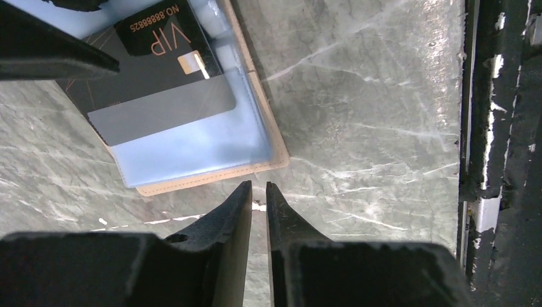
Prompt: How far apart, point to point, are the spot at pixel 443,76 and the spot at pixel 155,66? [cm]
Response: 13.2

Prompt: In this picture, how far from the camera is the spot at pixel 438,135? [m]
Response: 0.140

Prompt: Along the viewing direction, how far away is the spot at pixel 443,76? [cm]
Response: 12.3

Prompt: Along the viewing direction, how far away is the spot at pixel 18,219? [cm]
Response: 23.8

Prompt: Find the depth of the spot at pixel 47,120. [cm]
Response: 17.0

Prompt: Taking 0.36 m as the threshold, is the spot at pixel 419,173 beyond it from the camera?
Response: No

